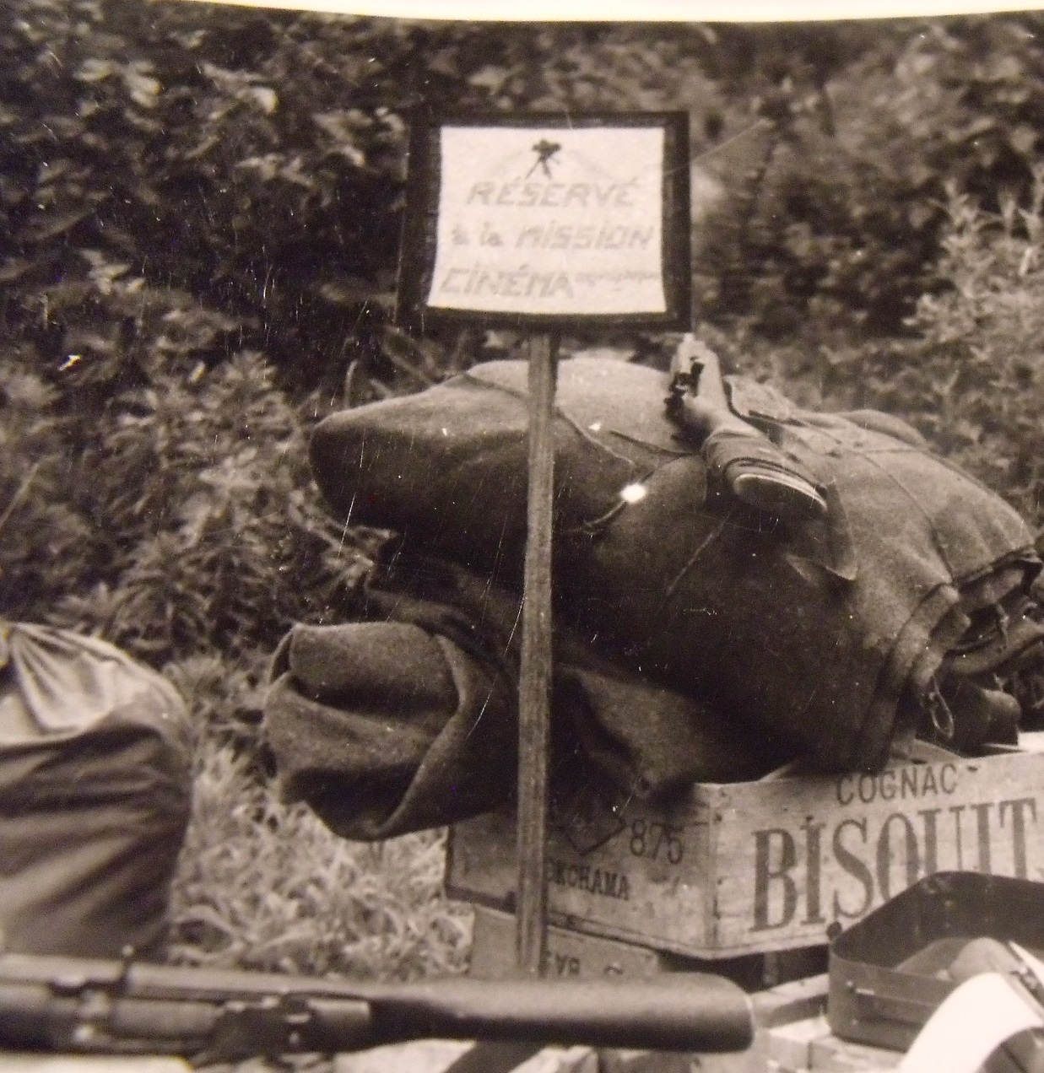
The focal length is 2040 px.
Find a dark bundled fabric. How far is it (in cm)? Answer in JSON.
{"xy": [459, 713], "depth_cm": 251.7}
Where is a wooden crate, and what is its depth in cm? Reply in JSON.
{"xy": [559, 953], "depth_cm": 263.8}
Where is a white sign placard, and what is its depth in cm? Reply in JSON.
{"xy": [551, 220], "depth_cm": 245.8}
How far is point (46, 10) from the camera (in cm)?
232.0
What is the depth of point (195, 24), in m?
2.36
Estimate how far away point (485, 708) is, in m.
2.55
